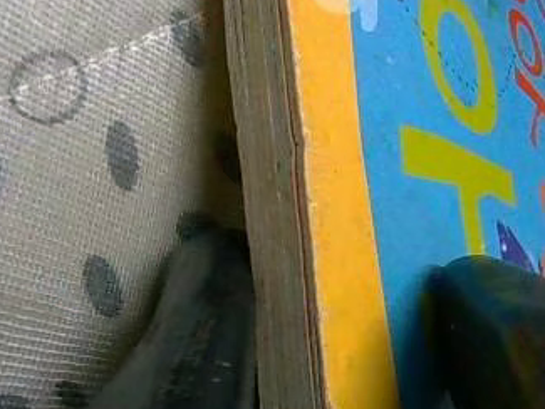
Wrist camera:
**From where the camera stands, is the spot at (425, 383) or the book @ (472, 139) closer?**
The spot at (425, 383).

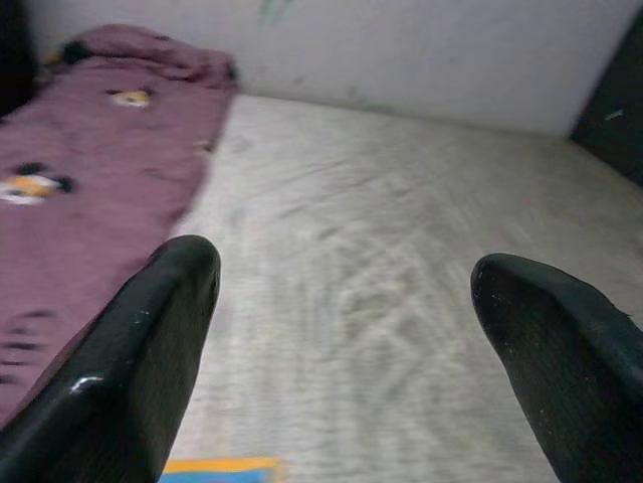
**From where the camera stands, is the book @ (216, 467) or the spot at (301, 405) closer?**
The book @ (216, 467).

